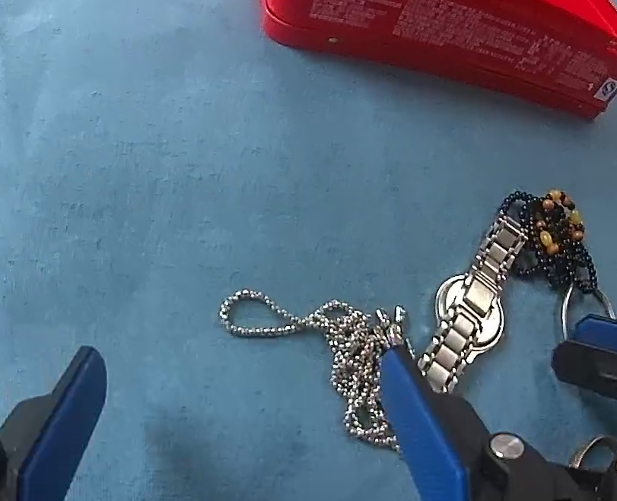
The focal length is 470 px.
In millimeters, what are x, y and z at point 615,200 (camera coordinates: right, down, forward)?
(194, -29, 246)

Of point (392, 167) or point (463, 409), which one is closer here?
point (463, 409)

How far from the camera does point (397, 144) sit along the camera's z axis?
0.672 ft

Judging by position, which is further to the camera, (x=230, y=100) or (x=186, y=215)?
(x=230, y=100)

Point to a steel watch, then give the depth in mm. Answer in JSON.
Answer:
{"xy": [465, 316], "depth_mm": 167}

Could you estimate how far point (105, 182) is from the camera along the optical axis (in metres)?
0.15

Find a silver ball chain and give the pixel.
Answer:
[356,353]

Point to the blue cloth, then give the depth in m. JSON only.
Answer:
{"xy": [11, 118], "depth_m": 0.155}

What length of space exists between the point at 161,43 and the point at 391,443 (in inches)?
7.54

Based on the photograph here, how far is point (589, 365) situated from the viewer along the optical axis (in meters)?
0.16

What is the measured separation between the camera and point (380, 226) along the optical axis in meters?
0.18

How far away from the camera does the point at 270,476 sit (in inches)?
5.08

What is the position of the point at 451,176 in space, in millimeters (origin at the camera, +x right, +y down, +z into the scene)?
(66, -33, 206)

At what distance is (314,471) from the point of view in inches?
5.25

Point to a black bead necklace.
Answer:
(553,226)

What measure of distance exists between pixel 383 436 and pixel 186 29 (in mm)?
196

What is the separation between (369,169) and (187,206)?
77 millimetres

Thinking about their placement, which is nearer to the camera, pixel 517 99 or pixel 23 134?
pixel 23 134

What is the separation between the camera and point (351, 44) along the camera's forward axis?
0.22 m

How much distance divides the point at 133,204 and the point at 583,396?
20.2 cm

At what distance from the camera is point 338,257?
0.17 metres
